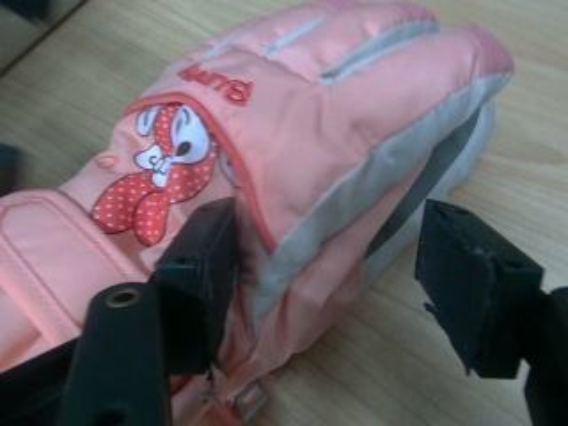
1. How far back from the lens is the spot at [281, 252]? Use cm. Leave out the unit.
8.2
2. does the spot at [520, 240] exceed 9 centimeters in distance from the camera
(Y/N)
Y
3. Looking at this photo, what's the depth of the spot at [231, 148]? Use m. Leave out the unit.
0.085
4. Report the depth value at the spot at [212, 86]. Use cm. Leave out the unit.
9.1
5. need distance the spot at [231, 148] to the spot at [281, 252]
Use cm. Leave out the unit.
2.5
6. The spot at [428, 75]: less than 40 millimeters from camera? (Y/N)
N
